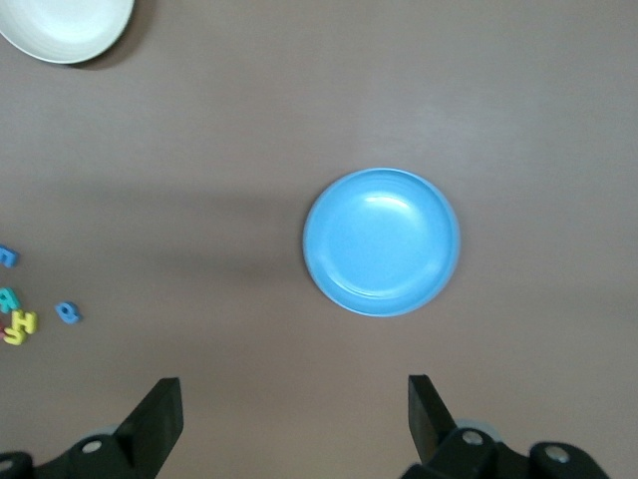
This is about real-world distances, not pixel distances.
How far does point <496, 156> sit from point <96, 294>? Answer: 59.3 cm
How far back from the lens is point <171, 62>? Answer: 49.6 cm
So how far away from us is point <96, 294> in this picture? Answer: 56.4 cm
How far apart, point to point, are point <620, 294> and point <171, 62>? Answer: 67.2 cm
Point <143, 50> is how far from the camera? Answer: 49.5 cm
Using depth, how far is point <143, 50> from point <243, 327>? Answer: 39.6 cm
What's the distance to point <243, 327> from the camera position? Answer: 56.0 cm
